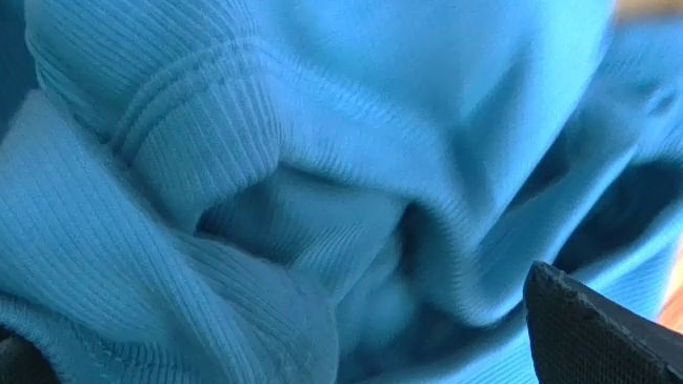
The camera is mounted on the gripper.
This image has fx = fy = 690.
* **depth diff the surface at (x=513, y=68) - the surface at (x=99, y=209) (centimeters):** 6.1
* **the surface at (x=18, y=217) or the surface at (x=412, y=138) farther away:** surface at (x=412, y=138)
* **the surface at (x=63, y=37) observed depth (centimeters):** 10.8
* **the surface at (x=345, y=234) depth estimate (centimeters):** 14.7
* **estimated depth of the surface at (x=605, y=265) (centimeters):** 20.6
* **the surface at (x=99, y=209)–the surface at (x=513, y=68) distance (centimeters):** 10.2
